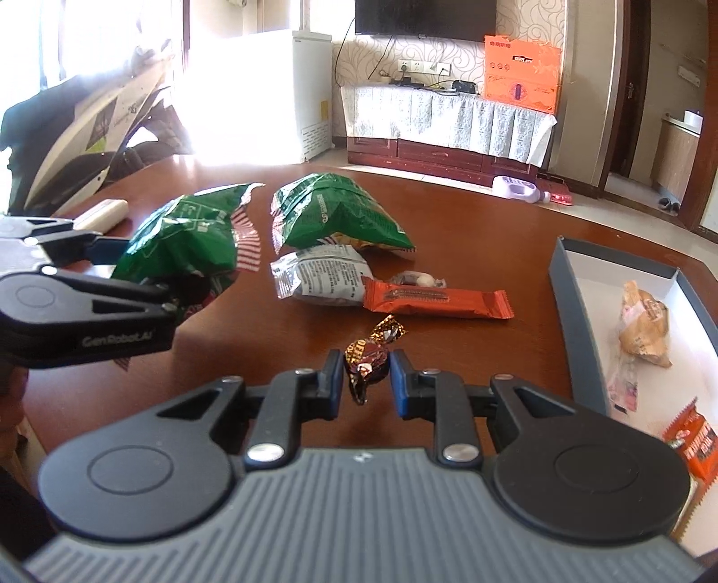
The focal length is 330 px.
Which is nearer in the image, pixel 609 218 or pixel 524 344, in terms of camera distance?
pixel 524 344

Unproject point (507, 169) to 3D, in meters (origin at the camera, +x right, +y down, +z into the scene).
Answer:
(0.811, -0.618, 1.710)

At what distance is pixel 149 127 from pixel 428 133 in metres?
1.466

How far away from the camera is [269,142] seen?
1960 mm

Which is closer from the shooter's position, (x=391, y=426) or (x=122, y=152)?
(x=391, y=426)

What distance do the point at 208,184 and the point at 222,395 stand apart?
21.20 inches

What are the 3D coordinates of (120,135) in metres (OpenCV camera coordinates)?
(-0.853, -0.500, 0.854)

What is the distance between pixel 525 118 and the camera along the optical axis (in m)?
1.474

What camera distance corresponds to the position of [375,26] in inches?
70.16

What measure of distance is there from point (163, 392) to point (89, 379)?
0.079m

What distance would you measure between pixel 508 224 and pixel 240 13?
3.014m

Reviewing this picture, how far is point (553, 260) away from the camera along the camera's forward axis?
296 millimetres

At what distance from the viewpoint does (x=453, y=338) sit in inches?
9.51

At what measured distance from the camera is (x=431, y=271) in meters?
0.310

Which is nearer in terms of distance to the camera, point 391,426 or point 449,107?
point 391,426

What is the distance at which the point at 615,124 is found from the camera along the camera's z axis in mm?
1545

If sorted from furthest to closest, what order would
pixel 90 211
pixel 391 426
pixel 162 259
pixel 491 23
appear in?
pixel 491 23
pixel 90 211
pixel 391 426
pixel 162 259

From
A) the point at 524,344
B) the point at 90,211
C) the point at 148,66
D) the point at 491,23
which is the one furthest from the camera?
the point at 491,23

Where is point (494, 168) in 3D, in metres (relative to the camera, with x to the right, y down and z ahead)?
(0.742, -0.627, 1.743)

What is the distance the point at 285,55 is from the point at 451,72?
3.533 feet

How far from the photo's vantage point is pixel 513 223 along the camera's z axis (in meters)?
0.399

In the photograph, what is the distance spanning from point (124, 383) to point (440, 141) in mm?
1908

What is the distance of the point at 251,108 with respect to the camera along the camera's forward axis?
6.101ft
